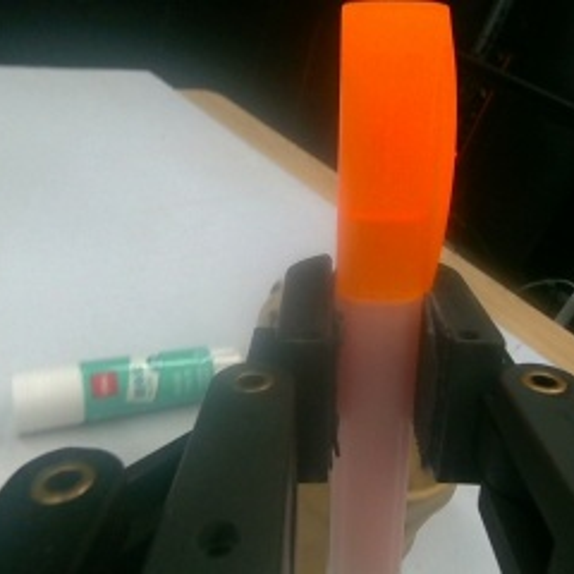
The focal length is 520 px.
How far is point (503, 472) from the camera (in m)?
0.071
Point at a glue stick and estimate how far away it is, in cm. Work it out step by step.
Pixel: (101, 388)
Edge pixels: (122, 358), (131, 412)
Size in the image = √((131 − 122)² + (412 − 358)²) = 55 px
Actual size ≈ 2.3 cm
Distance from the camera = focal length × actual size ÷ size in the image = 520 × 2.3 ÷ 55 = 21.7 cm
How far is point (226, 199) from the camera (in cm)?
42.1
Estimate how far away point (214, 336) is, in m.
0.290
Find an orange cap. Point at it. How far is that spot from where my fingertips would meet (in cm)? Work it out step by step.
Where the fingertips would meet: pixel (367, 317), depth ≈ 11.2 cm
Orange cap: pixel (400, 99), depth ≈ 7.8 cm
Forward = object depth − fingertip depth = 7.8 − 11.2 = -3.4 cm
Right of the fingertips ≈ 0.2 cm
Down from the fingertips ≈ -3.5 cm
Total distance = √(forward² + right² + down²) = √((-3.4)² + 0.2² + (-3.5)²) = 4.9 cm
